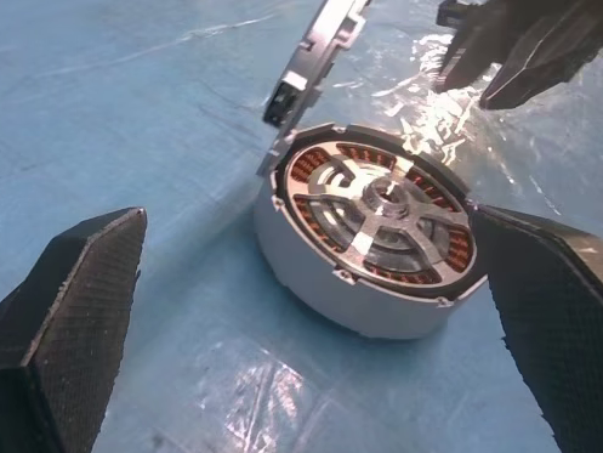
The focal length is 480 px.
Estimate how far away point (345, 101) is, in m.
0.29
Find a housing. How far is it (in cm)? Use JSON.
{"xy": [339, 289], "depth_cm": 15.0}
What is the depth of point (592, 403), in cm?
6.6
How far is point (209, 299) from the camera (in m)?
0.16
